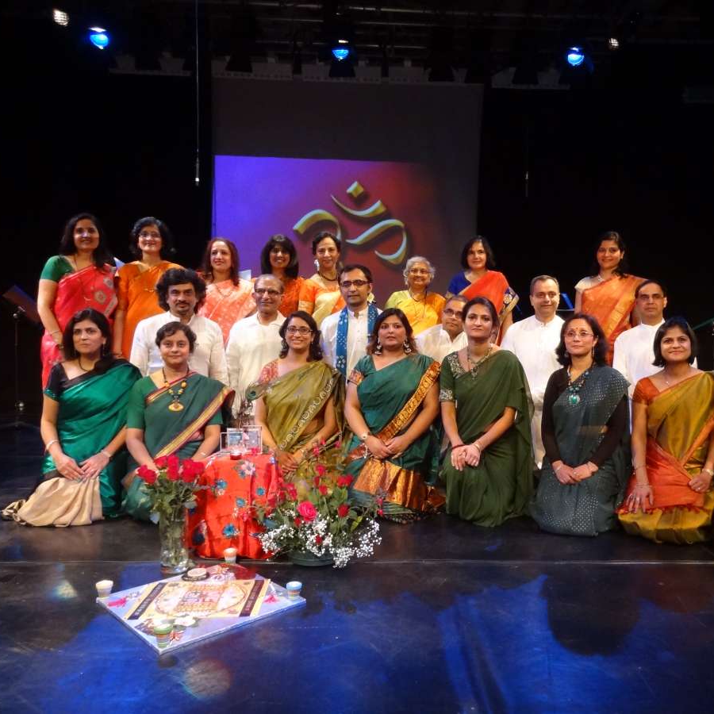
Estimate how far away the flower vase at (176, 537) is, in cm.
287.3
